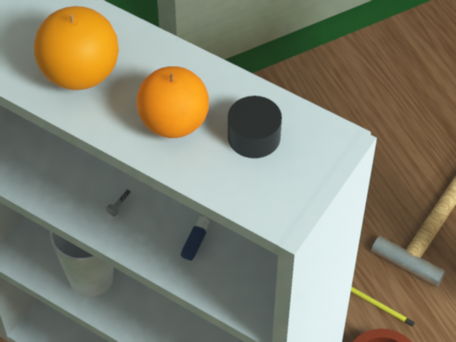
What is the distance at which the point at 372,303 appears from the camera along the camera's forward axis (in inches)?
70.54

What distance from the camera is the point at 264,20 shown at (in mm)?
3075

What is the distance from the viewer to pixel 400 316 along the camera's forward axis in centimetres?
177.7

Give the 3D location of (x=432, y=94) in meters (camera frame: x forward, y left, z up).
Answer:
(2.016, -0.334, 0.125)

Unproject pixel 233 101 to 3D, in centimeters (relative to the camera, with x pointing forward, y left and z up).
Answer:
(119.7, -0.5, 6.7)

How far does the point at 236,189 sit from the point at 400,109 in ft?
2.979

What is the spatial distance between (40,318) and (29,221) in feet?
0.693

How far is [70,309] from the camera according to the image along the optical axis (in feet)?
5.044

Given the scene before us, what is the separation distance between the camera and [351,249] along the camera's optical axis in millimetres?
1312

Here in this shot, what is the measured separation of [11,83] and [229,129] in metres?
0.227

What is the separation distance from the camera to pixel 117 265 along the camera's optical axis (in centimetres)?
134.1

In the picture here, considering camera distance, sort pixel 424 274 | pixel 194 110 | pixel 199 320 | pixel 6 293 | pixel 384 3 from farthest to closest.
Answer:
pixel 384 3, pixel 424 274, pixel 6 293, pixel 199 320, pixel 194 110

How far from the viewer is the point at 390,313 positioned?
1783 mm

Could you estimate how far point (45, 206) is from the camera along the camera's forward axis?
137.6 cm

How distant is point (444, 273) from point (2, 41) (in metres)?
0.832

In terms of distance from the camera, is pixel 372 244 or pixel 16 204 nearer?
pixel 16 204

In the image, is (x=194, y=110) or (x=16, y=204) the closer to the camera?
(x=194, y=110)

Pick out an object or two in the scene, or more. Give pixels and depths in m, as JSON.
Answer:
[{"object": "hammer", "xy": [420, 242], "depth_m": 1.826}, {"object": "bolt", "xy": [115, 207], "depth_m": 1.359}]
